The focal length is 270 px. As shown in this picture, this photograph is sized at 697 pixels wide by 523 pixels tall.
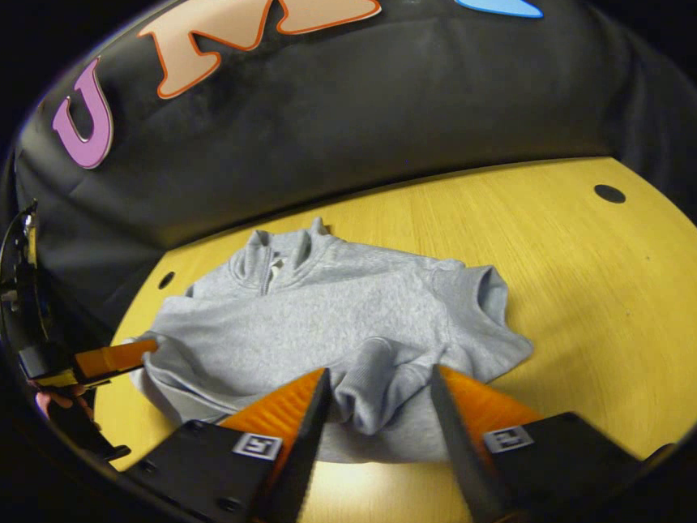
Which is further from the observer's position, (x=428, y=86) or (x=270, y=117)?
(x=270, y=117)

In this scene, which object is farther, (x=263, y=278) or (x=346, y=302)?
(x=263, y=278)

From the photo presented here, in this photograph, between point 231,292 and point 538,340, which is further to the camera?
point 231,292

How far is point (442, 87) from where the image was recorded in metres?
0.280

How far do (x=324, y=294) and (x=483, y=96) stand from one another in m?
0.393

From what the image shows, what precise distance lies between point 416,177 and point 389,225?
133 mm

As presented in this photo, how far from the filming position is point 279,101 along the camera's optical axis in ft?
1.029

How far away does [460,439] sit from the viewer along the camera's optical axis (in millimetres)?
65

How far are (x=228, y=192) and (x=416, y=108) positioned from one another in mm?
364

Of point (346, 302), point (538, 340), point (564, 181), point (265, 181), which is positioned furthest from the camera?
point (265, 181)

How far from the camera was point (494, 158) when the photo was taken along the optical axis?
0.360m

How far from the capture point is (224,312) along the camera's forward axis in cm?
28.4

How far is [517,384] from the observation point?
13.8cm

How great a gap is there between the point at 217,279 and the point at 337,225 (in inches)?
8.29

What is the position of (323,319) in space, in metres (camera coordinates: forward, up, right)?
(0.229, -0.059, -0.023)

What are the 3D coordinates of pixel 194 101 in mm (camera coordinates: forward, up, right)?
(294, 296, -266)

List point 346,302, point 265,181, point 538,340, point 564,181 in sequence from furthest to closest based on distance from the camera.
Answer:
point 265,181
point 564,181
point 346,302
point 538,340

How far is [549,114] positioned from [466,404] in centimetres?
49.7

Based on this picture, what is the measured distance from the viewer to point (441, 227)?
0.312 m

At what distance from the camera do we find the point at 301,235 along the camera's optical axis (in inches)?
13.98

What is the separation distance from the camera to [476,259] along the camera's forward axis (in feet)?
0.826

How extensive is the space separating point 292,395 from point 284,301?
0.539 feet

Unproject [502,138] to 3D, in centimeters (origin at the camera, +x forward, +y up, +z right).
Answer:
(32.8, 23.4, 24.7)
